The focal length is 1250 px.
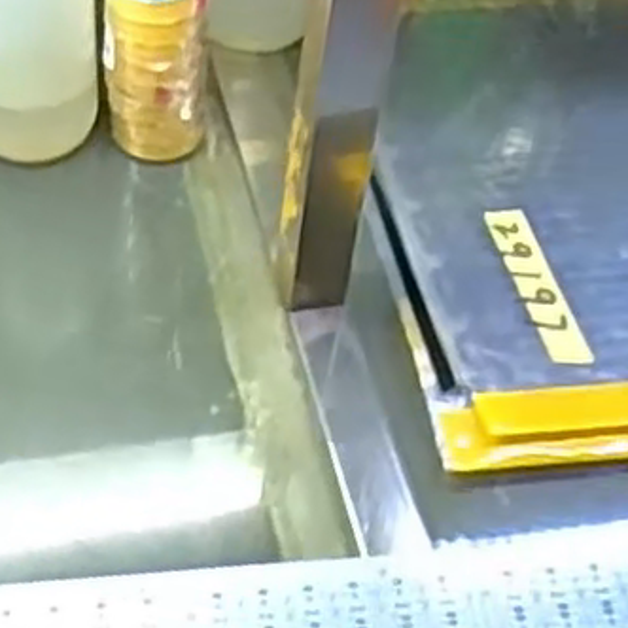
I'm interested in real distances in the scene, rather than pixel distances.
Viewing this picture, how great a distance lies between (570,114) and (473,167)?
8.4 centimetres

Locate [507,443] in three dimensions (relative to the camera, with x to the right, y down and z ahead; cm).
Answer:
(8.6, 5.8, 56.8)

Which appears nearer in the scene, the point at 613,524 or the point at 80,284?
the point at 613,524

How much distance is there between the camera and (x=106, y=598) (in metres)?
0.493

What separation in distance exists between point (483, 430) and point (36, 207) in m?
0.291

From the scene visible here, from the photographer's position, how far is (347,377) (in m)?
0.589

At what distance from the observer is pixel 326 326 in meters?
0.608

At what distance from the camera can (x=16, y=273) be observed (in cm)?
73.0

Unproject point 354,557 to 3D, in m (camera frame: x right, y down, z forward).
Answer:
(0.017, 0.102, 0.524)

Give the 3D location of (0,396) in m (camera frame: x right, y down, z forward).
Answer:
(-0.198, 0.052, 0.778)

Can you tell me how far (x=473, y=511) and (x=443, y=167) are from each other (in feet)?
0.712

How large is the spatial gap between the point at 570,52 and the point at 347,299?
262 mm

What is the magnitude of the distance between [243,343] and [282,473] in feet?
0.245

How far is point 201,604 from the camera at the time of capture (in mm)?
496

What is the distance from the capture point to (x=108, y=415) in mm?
788

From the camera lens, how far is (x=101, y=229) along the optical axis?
2.365 ft

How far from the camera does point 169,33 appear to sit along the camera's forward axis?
0.617 metres

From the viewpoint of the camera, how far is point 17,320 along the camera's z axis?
75.2cm

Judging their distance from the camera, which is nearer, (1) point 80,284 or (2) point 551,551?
(2) point 551,551

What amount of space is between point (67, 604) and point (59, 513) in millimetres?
52
